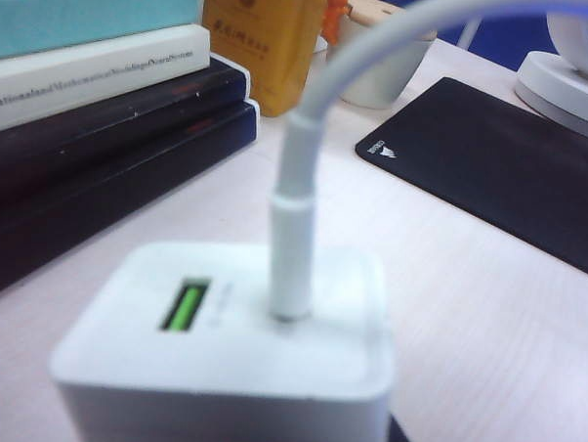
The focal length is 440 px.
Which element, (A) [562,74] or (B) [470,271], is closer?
(B) [470,271]

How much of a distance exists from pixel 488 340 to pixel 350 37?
0.929ft

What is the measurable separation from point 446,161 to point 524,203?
69 millimetres

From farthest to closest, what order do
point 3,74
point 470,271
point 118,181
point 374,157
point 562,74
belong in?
point 562,74
point 374,157
point 470,271
point 118,181
point 3,74

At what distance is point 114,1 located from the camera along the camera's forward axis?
0.221 m

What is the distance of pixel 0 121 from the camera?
183 mm

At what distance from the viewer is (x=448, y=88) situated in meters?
0.536

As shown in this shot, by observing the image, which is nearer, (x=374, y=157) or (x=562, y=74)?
(x=374, y=157)

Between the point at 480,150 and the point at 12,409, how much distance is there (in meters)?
0.397

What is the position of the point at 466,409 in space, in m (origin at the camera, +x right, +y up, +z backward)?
(0.076, -0.083, -0.195)

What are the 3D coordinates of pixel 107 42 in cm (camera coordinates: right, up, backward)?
(-9.3, 8.9, -22.5)

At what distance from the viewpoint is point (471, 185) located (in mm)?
353

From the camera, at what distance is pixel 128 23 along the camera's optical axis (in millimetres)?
233

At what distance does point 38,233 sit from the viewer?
190 millimetres

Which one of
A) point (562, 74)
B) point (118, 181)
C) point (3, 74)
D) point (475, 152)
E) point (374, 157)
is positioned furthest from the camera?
point (562, 74)

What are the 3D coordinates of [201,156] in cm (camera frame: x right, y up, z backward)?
(-5.7, 4.0, -27.6)

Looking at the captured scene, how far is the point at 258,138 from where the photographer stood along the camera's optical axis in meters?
0.334

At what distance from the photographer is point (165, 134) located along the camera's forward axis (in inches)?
9.87

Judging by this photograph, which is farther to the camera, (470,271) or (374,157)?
(374,157)

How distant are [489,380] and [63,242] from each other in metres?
0.208

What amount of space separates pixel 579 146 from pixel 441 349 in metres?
0.397

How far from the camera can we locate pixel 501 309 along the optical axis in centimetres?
25.2

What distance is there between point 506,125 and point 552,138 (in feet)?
0.185
